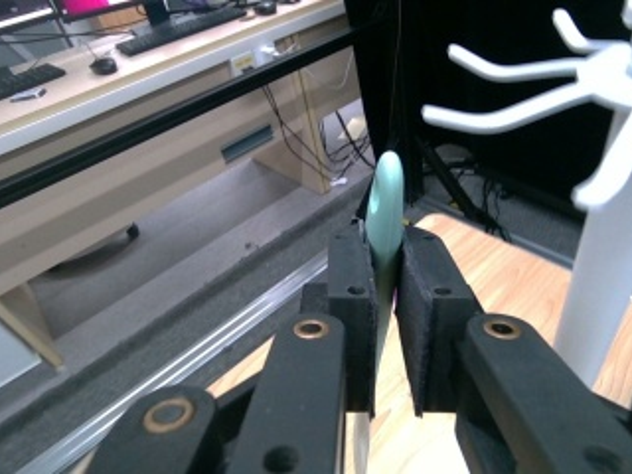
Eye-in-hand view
(1) Depth to the stand seen at (631,228), please. Give it in meters. Round it.
Solution: 0.1
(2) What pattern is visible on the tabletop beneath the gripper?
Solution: Light wood grain
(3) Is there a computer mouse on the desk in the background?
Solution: Yes
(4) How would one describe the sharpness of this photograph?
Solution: The photograph is somewhat soft and grainy, with little fine detail.
